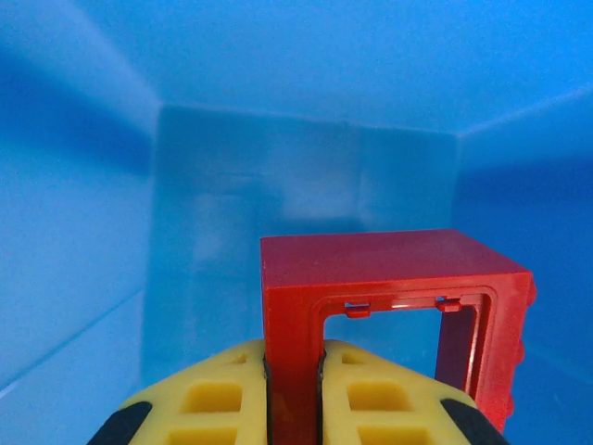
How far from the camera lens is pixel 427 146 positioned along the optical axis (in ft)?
0.497

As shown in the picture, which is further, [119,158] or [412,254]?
[119,158]

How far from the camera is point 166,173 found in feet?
0.461

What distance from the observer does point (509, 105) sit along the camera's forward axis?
4.65 inches

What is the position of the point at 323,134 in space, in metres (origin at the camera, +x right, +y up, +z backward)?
(0.013, 0.035, -0.145)

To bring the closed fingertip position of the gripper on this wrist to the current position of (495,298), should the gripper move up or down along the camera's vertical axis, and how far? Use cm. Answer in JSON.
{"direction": "up", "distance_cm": 1.9}

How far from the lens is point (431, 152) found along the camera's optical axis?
15.2cm

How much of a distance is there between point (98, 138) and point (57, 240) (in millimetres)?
30

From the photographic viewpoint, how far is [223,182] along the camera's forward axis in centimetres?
14.4

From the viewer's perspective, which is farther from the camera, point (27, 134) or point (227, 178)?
point (227, 178)

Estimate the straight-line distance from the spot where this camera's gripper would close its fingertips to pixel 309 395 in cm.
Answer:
1.8

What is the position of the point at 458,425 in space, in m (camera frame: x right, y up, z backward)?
(0.025, -0.030, -0.054)

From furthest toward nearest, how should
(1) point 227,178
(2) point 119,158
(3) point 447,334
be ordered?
(1) point 227,178 > (2) point 119,158 > (3) point 447,334

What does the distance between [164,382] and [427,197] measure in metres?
0.125

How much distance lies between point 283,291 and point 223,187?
8.4 cm

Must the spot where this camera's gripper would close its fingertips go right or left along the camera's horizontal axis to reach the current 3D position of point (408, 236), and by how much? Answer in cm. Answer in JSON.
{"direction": "right", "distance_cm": 2.9}

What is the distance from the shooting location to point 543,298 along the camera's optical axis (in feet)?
0.347

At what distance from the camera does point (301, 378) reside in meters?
0.074

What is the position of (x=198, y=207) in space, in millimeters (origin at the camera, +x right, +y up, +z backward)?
(-36, 6, -144)

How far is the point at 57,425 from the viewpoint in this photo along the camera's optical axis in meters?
0.090

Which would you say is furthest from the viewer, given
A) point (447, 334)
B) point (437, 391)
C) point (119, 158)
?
point (119, 158)

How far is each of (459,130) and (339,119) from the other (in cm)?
5.0

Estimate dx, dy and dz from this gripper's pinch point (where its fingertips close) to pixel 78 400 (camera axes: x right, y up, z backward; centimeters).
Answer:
(-5.9, -1.3, -0.6)

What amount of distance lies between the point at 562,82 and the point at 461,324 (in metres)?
0.072

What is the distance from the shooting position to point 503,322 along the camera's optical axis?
3.07 inches

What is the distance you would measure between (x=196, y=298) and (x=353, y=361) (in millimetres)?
85

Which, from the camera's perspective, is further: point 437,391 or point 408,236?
point 408,236
